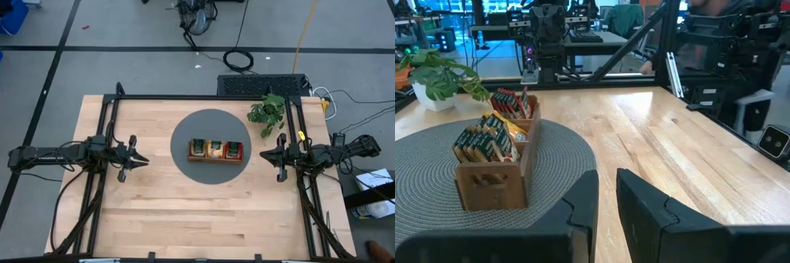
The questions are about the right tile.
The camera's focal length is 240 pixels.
* **depth reading for the wooden tray near column 493, row 192 (centimeters):** 27.8
* **gripper-frame up/down to the wooden tray near column 493, row 192 (centimeters; use signs: + is down):** +10.4
* **the wooden tray near column 493, row 192 left or right of hand:** left
